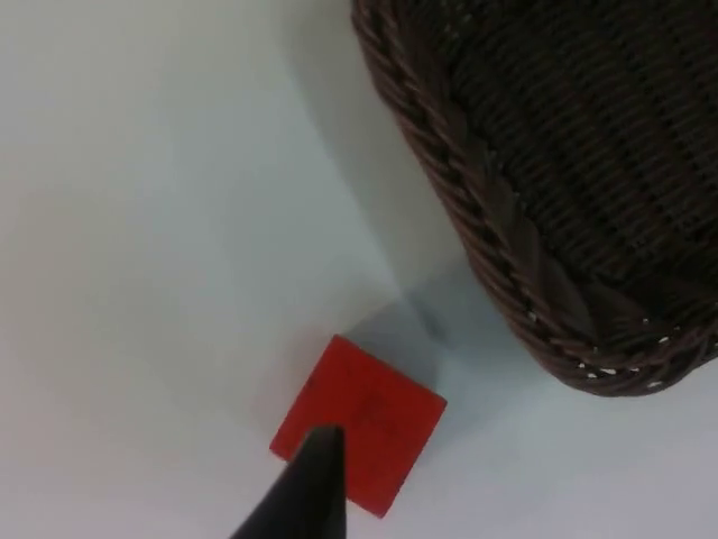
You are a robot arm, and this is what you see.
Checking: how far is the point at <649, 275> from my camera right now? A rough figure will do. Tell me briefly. Along the camera's viewing axis, the point at <649, 275> is 29 cm out.
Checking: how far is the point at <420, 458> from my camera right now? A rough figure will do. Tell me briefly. Along the camera's viewing axis, the point at <420, 458> is 30 cm out.
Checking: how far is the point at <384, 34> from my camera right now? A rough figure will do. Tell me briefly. Along the camera's viewing axis, the point at <384, 34> is 25 cm out.
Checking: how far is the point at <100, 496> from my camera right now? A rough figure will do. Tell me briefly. Along the camera's viewing axis, the point at <100, 496> is 29 cm out.
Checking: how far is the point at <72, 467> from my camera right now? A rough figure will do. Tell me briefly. Along the camera's viewing axis, the point at <72, 467> is 30 cm out.
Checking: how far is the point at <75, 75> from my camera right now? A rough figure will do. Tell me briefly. Along the camera's viewing axis, the point at <75, 75> is 31 cm out.
